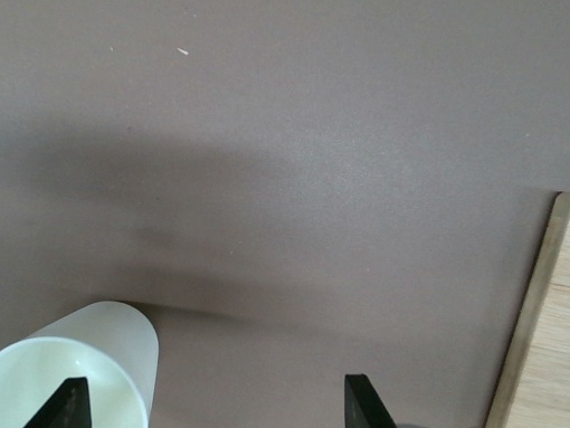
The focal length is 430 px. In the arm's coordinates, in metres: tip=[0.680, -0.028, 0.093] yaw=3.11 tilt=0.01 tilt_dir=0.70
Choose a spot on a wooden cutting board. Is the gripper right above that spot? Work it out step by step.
Wooden cutting board: at (556, 344)
Going straight down, the gripper lands at: (226, 307)
Gap right in the image ≈ 0.189 m
Gap up in the image ≈ -0.021 m
Image right, in the arm's axes = (cos(yaw), sin(yaw)) = (cos(3.11), sin(3.11)) = (-1.000, 0.032)
Image up, in the arm's axes = (-sin(yaw), cos(yaw)) = (-0.032, -1.000)
Move = gap right · image right + gap up · image up = 0.189 · (-1.000, 0.032) + (-0.021) · (-0.032, -1.000) = (-0.188, 0.027) m
Goal = tip + move = (0.680, -0.028) + (-0.188, 0.027) = (0.492, -0.001) m
Length of the move = √((-0.188)² + 0.027²) = 0.190 m
Lined up (within 0.02 m)? 0.190 ≥ 0.02, so no
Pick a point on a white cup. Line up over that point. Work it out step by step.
White cup: at (123, 342)
Going straight down, the gripper lands at: (226, 307)
Gap right in the image ≈ -0.044 m
Gap up in the image ≈ 0.002 m
Image right, in the arm's axes = (cos(yaw), sin(yaw)) = (cos(3.11), sin(3.11)) = (-1.000, 0.032)
Image up, in the arm's axes = (-sin(yaw), cos(yaw)) = (-0.032, -1.000)
Move = gap right · image right + gap up · image up = -0.044 · (-1.000, 0.032) + 0.002 · (-0.032, -1.000) = (0.044, -0.003) m
Goal = tip + move = (0.680, -0.028) + (0.044, -0.003) = (0.724, -0.031) m
Length of the move = √(0.044² + (-0.003)²) = 0.044 m
Lined up before moving (within 0.02 m)? 0.044 ≥ 0.02, so no
